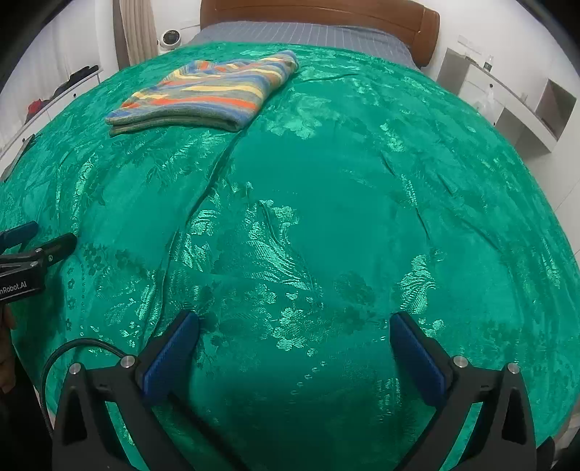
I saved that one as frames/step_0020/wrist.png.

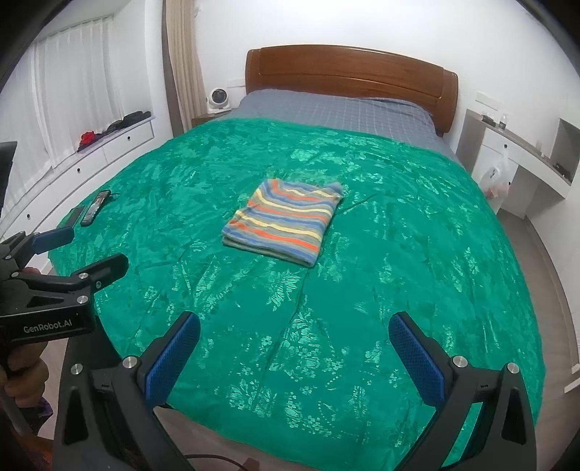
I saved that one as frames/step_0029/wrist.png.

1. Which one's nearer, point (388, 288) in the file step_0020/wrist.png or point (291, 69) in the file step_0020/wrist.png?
Point (388, 288) in the file step_0020/wrist.png.
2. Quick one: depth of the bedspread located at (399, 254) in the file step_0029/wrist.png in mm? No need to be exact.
Approx. 392 mm.
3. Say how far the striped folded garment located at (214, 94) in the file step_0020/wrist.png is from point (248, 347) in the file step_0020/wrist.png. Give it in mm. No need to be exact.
Approx. 223 mm.
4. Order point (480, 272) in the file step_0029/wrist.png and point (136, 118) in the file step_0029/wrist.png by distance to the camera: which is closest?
Point (480, 272) in the file step_0029/wrist.png.
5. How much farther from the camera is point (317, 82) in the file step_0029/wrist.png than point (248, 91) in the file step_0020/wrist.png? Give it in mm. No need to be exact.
1224 mm.
